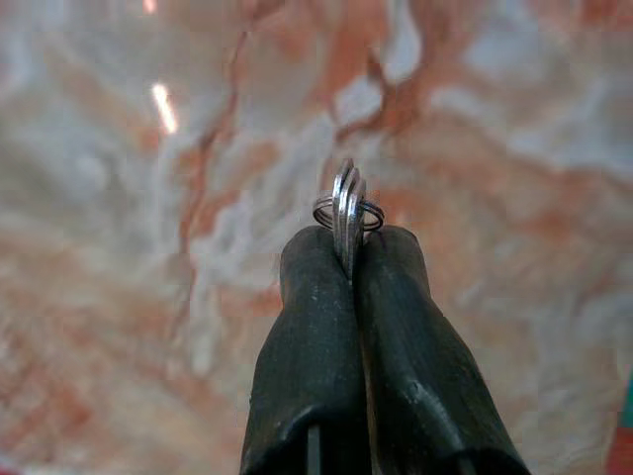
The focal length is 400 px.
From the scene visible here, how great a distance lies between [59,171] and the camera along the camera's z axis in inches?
11.56

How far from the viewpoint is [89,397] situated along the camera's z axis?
0.497m

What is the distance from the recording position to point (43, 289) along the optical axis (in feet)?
1.263

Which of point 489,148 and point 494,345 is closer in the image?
point 489,148

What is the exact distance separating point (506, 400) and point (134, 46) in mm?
380

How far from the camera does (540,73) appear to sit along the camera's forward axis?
19.3 cm

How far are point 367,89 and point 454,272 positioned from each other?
136 mm

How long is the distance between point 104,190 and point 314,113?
0.580 feet

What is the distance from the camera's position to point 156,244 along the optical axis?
31.5 centimetres

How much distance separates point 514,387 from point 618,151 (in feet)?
0.673

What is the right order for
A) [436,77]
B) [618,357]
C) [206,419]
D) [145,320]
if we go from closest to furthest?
[436,77]
[618,357]
[145,320]
[206,419]

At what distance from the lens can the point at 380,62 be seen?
0.670 ft

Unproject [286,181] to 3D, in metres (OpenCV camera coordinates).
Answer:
(-0.024, -0.039, 0.257)

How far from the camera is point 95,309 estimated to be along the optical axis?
384 mm

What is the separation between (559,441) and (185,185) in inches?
15.14

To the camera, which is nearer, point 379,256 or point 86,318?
point 379,256

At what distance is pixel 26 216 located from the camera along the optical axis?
0.330 meters

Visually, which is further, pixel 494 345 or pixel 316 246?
pixel 494 345

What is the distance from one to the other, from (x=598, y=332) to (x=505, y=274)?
0.083 m

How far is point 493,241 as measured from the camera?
0.251 metres

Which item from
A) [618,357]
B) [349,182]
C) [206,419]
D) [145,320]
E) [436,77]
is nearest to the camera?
[349,182]

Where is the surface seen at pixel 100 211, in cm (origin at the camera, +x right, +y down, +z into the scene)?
(-17.5, -2.4, 30.8)

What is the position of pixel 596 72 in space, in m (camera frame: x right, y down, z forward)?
(0.132, -0.082, 0.188)
